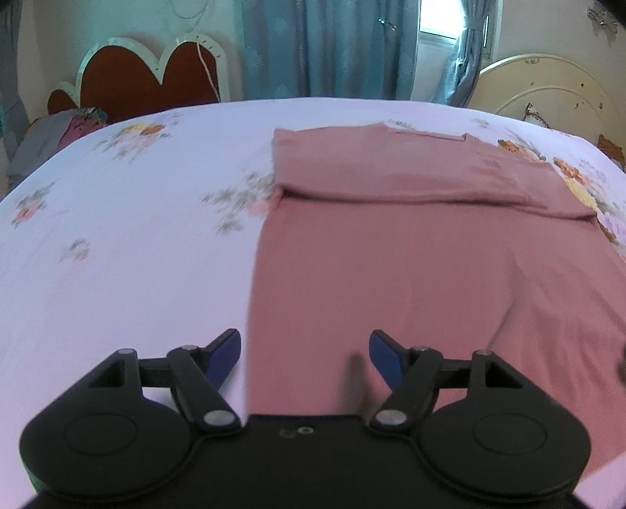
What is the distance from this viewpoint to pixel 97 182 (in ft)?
1.218

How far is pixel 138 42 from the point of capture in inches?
41.73

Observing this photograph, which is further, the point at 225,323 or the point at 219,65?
the point at 219,65

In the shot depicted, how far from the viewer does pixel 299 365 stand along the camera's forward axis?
176 millimetres

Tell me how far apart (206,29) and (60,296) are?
5.175 feet

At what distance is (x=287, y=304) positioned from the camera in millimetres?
210

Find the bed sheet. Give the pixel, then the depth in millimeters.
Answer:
(129, 242), 266 millimeters

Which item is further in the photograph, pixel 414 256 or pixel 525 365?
pixel 414 256

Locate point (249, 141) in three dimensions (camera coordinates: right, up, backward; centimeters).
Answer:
(-9.2, 20.0, -43.5)

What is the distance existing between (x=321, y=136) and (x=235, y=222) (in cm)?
23.8

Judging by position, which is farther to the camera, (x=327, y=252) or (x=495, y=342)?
(x=327, y=252)

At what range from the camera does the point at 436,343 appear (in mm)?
183

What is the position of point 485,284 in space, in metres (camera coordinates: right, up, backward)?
(0.156, -0.017, -0.217)

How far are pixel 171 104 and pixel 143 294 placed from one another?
5.252ft

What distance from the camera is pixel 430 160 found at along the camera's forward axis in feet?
1.260

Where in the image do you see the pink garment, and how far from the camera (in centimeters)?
(391, 274), 22.9 centimeters

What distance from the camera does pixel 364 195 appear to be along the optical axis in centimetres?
30.8

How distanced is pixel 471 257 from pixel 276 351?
0.637 feet

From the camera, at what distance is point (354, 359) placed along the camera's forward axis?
17.8 cm
